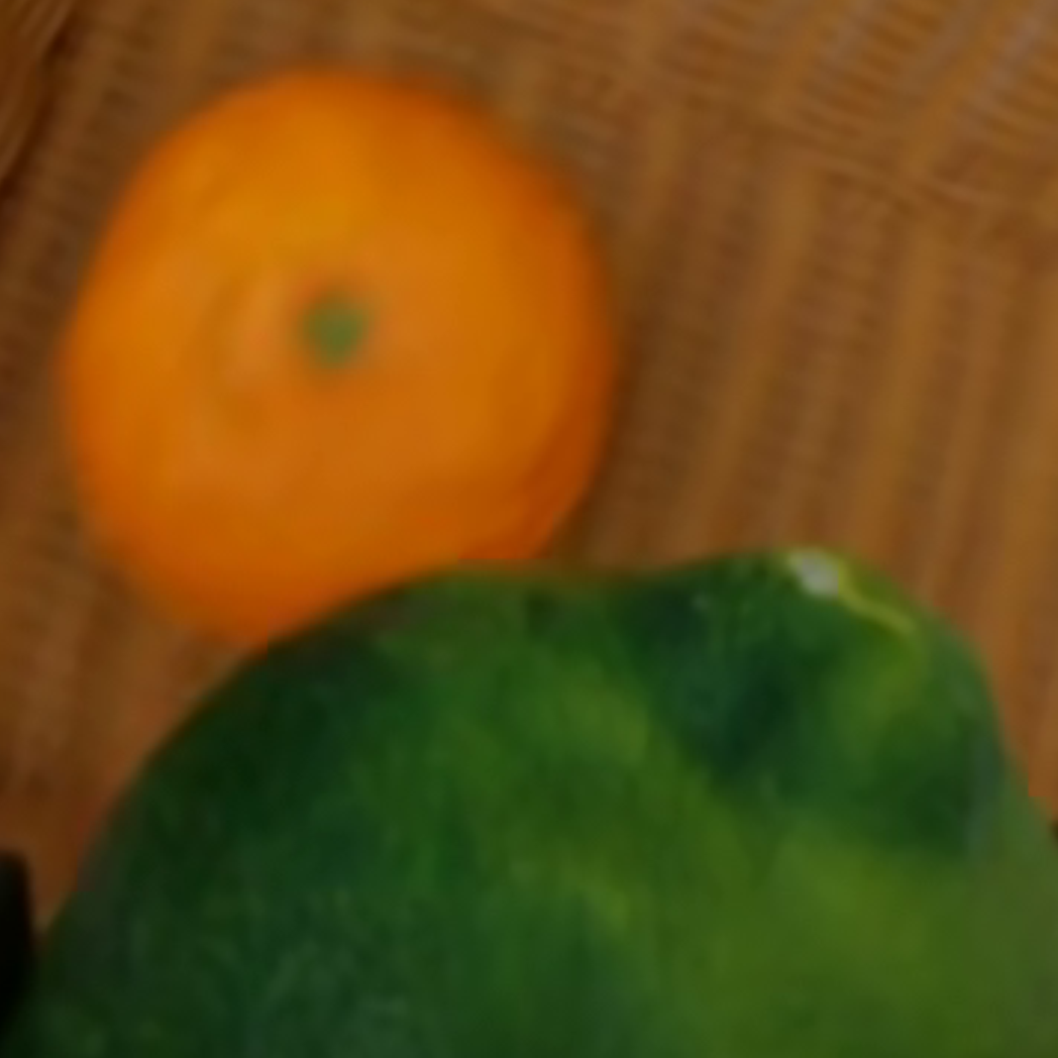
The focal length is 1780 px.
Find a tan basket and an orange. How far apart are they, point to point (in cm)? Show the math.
Tan basket: at (982, 135), depth ≈ 26.9 cm
Orange: at (343, 343), depth ≈ 21.9 cm
Gap in the image plane ≈ 9.9 cm
Depth gap = 26.9 − 21.9 = 5.0 cm
Total distance = √(gap in the image plane² + depth gap²) = √(9.9² + 5.0²) = 11.1 cm
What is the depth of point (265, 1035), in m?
0.08
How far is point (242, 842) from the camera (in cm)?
8.8
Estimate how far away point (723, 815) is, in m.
0.09
